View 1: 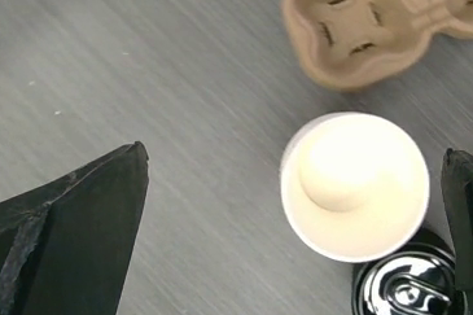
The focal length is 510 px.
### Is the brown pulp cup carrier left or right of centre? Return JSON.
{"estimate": "right"}

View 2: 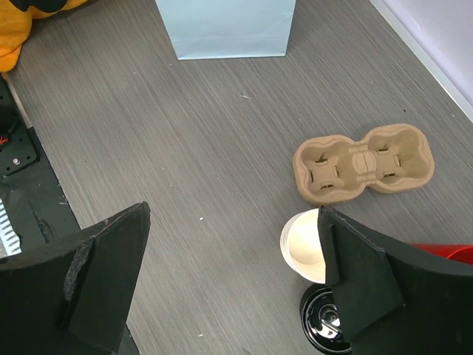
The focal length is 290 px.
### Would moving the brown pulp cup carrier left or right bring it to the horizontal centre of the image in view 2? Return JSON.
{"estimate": "left"}

